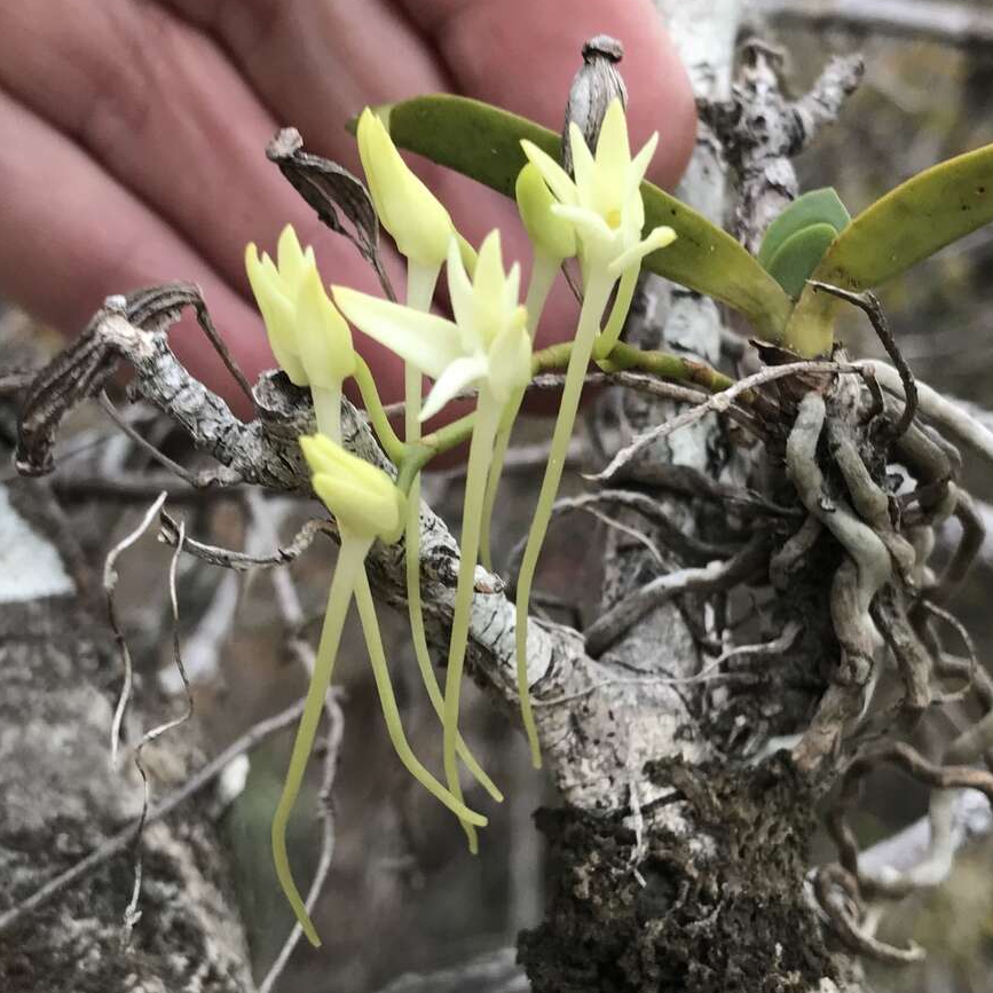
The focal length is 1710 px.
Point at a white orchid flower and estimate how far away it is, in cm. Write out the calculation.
Location: (601, 300)
Edge pixels: (536, 764), (615, 99)
Apparent span = sqrt((615 - 536)**2 + (764 - 99)**2) = 670 px
True span ~ 5.4 cm
Distance = focal length * true span / apparent span = 1710 * 5.4 / 670 = 13.8 cm
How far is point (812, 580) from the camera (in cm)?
18.2
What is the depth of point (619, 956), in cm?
17.2
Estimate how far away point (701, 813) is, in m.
0.173
